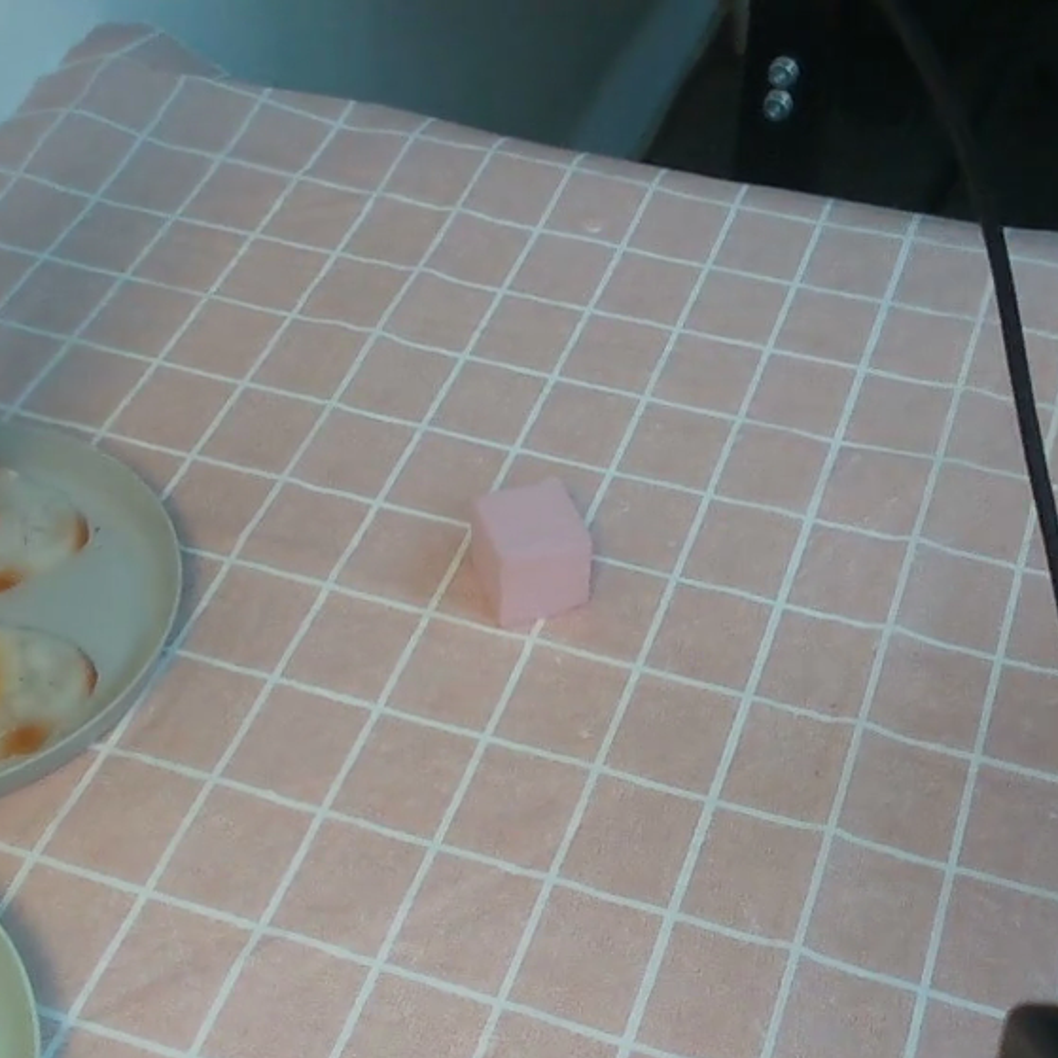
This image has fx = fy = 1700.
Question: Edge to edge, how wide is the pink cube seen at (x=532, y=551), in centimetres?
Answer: The pink cube seen at (x=532, y=551) is roughly 4.7 cm across.

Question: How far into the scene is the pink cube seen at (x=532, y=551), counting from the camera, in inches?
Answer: The camera is separated from the pink cube seen at (x=532, y=551) by 24.5 in.

